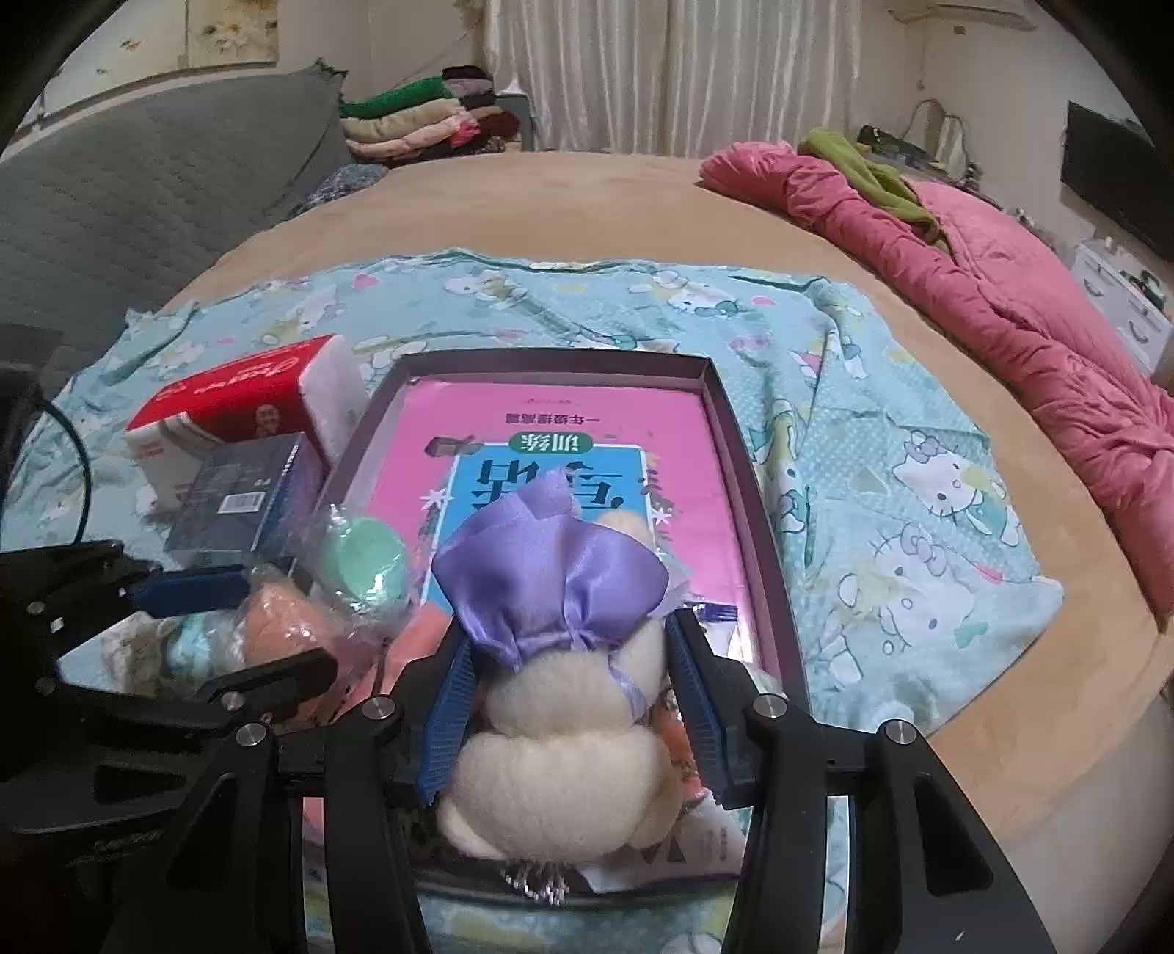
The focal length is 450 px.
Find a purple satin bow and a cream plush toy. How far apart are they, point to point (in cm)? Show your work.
Purple satin bow: at (551, 580), depth ≈ 10.3 cm
Cream plush toy: at (558, 727), depth ≈ 9.4 cm
Gap in the image plane ≈ 3.3 cm
Depth gap = 10.3 − 9.4 = 0.9 cm
Straight-line distance = √(gap in the image plane² + depth gap²) = √(3.3² + 0.9²) = 3.4 cm
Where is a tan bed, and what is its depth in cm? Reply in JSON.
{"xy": [588, 199], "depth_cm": 75.0}
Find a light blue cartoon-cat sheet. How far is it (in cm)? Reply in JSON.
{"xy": [881, 456], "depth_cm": 27.9}
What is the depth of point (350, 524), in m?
0.173
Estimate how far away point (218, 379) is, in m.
0.219
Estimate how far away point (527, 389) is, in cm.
31.4
